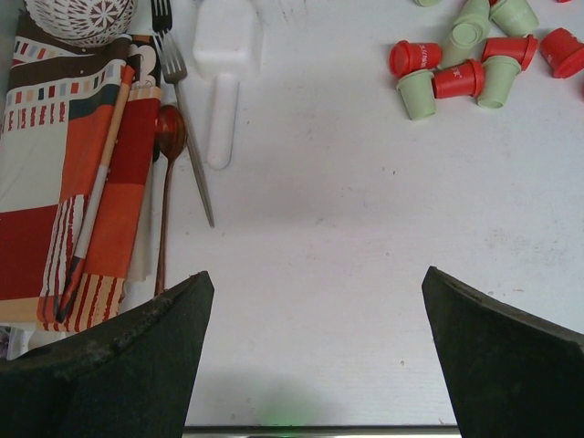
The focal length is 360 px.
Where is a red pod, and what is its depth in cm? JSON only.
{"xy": [408, 57], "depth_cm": 35.2}
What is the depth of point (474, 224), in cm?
35.1
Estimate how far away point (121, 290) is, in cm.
33.4
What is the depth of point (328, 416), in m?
0.33
